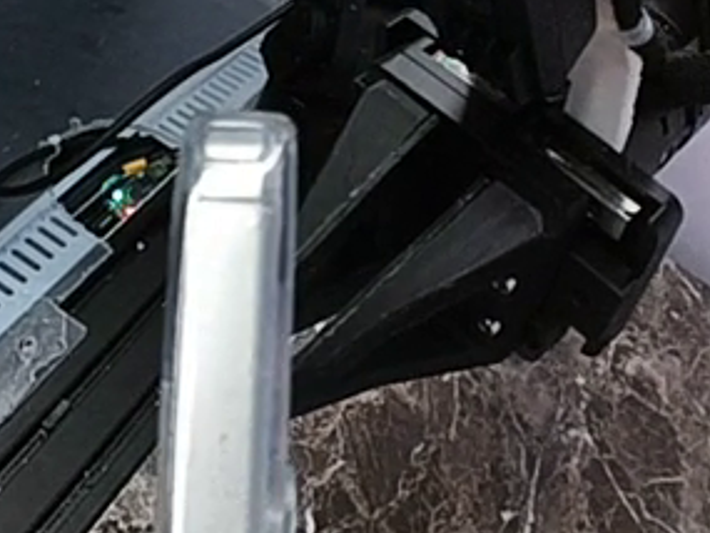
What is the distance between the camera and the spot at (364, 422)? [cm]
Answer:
Approximately 44 centimeters.
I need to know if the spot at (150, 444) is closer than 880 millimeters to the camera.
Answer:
yes
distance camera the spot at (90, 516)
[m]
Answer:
Its depth is about 0.35 meters.
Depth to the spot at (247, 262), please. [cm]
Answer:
It's roughly 8 centimeters from the lens.
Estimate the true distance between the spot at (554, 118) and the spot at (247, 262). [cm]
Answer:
About 15 centimeters apart.
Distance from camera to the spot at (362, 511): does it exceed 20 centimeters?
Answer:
yes
